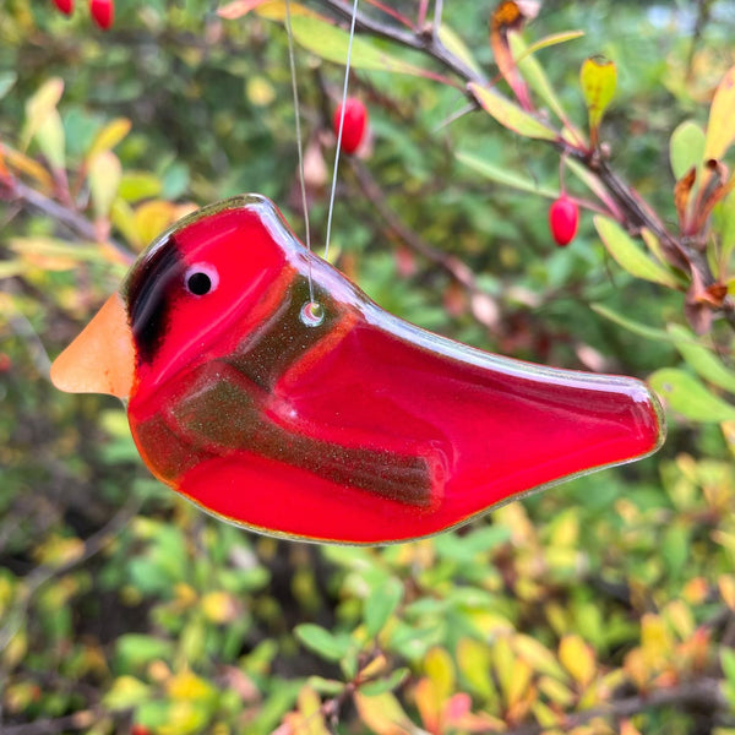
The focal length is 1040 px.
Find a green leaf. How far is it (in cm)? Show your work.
Position in the image: (339, 45)
Endpoints: (292, 27), (425, 75)
Apparent size = √((425 − 292)² + (75 − 27)²) = 141 px
Real size ≈ 2.8 cm
Distance = focal length × real size / apparent size = 1040 × 2.8 / 141 = 20.7 cm
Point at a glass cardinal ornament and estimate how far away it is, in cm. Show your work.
Position in the image: (331, 391)
Endpoints: (86, 327), (644, 455)
Apparent size = √((644 − 86)² + (455 − 327)²) = 572 px
Real size ≈ 10.2 cm
Distance = focal length × real size / apparent size = 1040 × 10.2 / 572 = 18.5 cm
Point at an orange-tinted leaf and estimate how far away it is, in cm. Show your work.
Position in the image: (598, 90)
Endpoints: (593, 145), (599, 56)
Apparent size = √((599 − 593)² + (145 − 56)²) = 89 px
Real size ≈ 1.7 cm
Distance = focal length × real size / apparent size = 1040 × 1.7 / 89 = 19.9 cm
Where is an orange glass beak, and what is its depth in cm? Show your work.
Position in the image: (99, 355)
Endpoints: (77, 392), (124, 304)
Apparent size = √((124 − 77)² + (392 − 304)²) = 100 px
Real size ≈ 1.8 cm
Distance = focal length × real size / apparent size = 1040 × 1.8 / 100 = 18.7 cm
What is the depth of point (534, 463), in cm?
18.5
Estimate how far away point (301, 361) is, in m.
0.183
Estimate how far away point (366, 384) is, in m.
0.184
